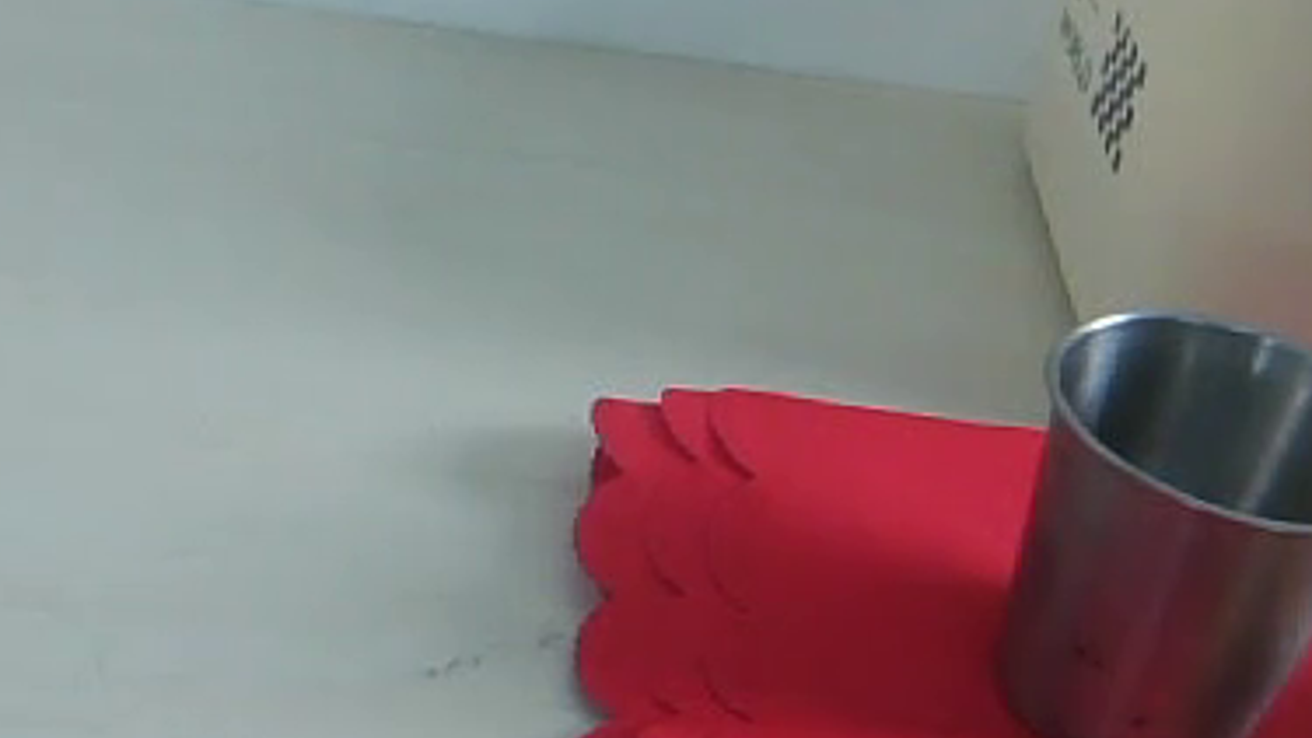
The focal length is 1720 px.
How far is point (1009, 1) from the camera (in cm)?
65.2
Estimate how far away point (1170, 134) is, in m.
0.459
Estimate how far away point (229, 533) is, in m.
0.400
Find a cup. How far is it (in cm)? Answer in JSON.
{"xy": [1208, 543], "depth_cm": 31.9}
